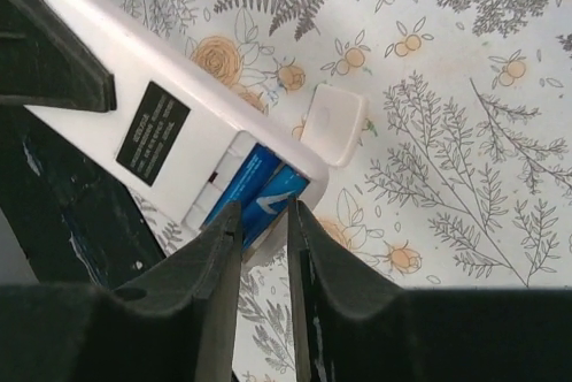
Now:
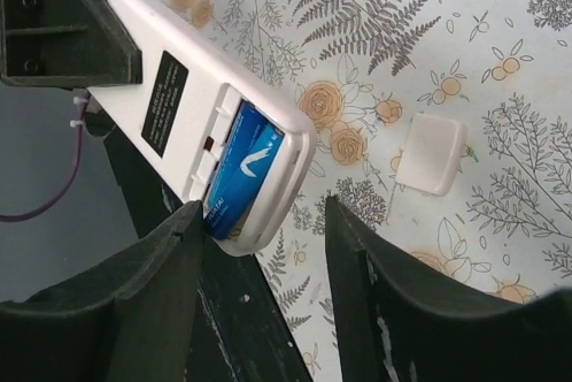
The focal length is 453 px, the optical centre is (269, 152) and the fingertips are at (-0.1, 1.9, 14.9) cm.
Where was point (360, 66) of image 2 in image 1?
[260, 24]
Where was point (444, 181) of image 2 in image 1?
[346, 154]
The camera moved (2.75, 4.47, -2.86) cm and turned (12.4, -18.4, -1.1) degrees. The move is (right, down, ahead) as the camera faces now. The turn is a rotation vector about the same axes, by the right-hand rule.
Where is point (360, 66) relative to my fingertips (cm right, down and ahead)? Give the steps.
Match in image 1: (260, 24)
Lens distortion: small
With the camera's turn undone = (260, 24) rotated by (-12.4, 18.4, 1.1) degrees = (409, 124)
Shift in y = 124 - 66 = 58 px
Pixels from centre = 124 - 152 = -28 px
Depth = (focal length * move down - pixels from centre * move ahead) / shift = (453 * 4.47 - (-28) * (-2.86)) / 58 = (2024.91 - 80.08) / 58 = 1944.83 / 58 = 33.5 cm
Right of the camera = (x - centre x) * depth / focal length = (360 - 269) * 33.5 / 453 = 6.7 cm
Down from the camera = (y - centre y) * depth / focal length = (66 - 152) * 33.5 / 453 = -6.4 cm
From the fingertips = (right, down, depth) - fingertips = (6.7, -6.4, 33.5) - (-0.1, 1.9, 14.9) = (6.8, -8.3, 18.6) cm
Would closing now pinch that exact spot? no
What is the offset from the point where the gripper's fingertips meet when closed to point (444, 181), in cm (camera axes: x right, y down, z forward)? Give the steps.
Match in image 1: (346, 154)
Lens distortion: small
With the camera's turn undone = (346, 154) rotated by (-12.4, 18.4, 1.1) degrees = (514, 264)
Shift in y = 264 - 181 = 83 px
Pixels from centre = 264 - 152 = 112 px
Depth = (focal length * move down - pixels from centre * move ahead) / shift = (453 * 4.47 - 112 * (-2.86)) / 83 = (2024.91 - (-320.32)) / 83 = 2345.23 / 83 = 28.3 cm
Right of the camera = (x - centre x) * depth / focal length = (444 - 269) * 28.3 / 453 = 10.9 cm
Down from the camera = (y - centre y) * depth / focal length = (181 - 152) * 28.3 / 453 = 1.8 cm
From the fingertips = (right, down, depth) - fingertips = (10.9, 1.8, 28.3) - (-0.1, 1.9, 14.9) = (11.0, -0.1, 13.4) cm
Would closing now pinch that exact spot? no
